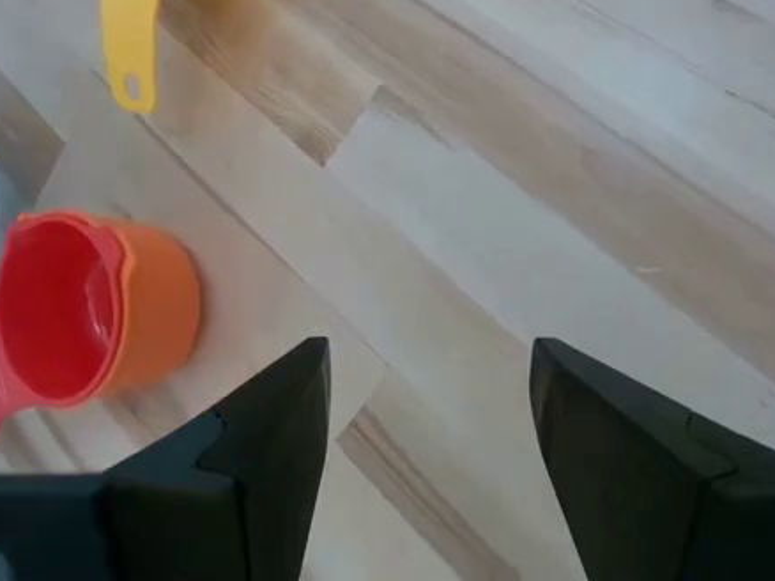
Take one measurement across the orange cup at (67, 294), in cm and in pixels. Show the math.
True size ~ 8.2 cm
Edges: (39, 215), (102, 393)
Size in pixels = sqrt((102 - 39)**2 + (393 - 215)**2) = 189 px
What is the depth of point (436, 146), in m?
0.230
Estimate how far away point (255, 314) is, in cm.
26.7
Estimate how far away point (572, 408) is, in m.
0.086
